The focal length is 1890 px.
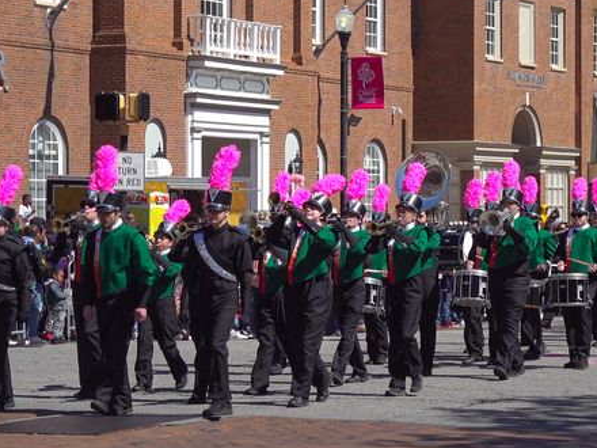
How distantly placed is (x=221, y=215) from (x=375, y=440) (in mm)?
3228

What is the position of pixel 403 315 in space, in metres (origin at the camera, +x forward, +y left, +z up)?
(18.14, -1.01, -0.88)

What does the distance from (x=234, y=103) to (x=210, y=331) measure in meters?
21.8

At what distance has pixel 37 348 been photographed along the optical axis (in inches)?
965

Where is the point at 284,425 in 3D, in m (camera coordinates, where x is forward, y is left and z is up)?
(15.07, 0.11, -1.61)

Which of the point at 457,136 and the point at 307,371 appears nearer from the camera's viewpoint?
the point at 307,371

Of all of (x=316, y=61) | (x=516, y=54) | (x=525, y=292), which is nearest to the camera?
(x=525, y=292)

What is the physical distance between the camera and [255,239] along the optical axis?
58.3 ft

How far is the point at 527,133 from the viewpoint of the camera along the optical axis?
51939mm

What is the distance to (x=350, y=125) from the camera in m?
43.1

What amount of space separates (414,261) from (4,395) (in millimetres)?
4322

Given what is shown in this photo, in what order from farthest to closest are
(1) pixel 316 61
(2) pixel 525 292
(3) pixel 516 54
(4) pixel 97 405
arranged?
(3) pixel 516 54 > (1) pixel 316 61 > (2) pixel 525 292 > (4) pixel 97 405

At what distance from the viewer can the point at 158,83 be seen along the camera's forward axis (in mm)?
35383

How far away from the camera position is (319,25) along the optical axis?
136ft

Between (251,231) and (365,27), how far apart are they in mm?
25803

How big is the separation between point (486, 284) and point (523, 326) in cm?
263

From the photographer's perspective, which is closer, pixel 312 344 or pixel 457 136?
pixel 312 344

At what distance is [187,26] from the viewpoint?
36.2m

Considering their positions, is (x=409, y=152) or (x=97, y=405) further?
(x=409, y=152)

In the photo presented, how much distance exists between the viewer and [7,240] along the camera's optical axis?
56.0ft

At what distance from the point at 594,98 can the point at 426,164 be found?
2442 cm

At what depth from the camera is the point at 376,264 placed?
20841 mm

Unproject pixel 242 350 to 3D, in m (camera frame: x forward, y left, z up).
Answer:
(24.65, 0.73, -1.65)
